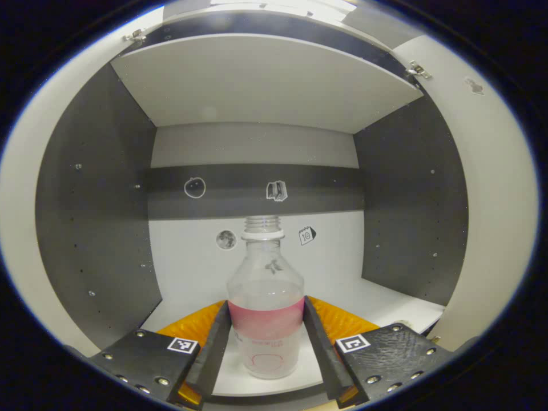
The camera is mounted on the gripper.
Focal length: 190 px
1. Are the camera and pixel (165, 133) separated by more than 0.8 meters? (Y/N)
N
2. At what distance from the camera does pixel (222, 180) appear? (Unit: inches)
Close to 13.9 inches.
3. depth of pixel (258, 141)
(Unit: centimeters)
Around 38.4 centimeters.
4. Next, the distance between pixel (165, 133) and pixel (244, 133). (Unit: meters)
Approximately 0.185 meters.
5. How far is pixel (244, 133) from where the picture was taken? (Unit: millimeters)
Pixel (244, 133) sits about 378 millimeters away.
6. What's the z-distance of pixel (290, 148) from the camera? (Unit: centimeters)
The depth is 40.5 centimeters.
